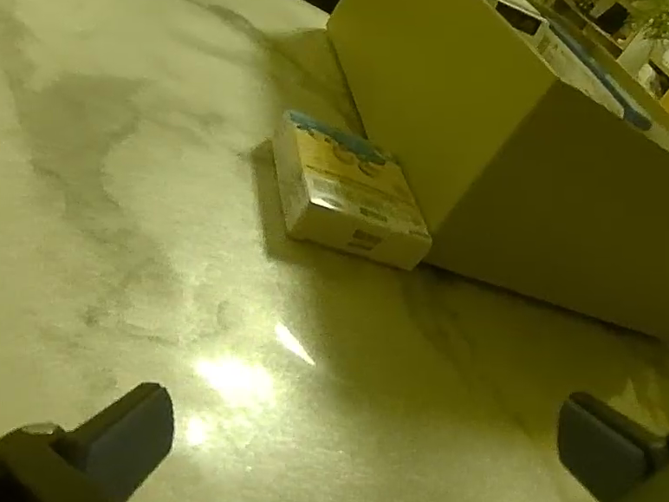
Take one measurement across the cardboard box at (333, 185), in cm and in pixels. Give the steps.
Physical size ≈ 6.9 cm
Edges: (276, 169), (418, 210)
Size in pixels = √((418 - 276)² + (210 - 169)²) = 148 px
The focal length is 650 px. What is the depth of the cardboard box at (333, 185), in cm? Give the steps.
Distance = focal length · physical size / size in pixels = 650 · 6.9 / 148 = 30.3 cm
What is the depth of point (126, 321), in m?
0.194
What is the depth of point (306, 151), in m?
0.289
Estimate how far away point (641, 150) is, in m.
0.282
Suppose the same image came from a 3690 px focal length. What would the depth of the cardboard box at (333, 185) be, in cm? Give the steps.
Distance = focal length · physical size / size in pixels = 3690 · 6.9 / 148 = 172.0 cm
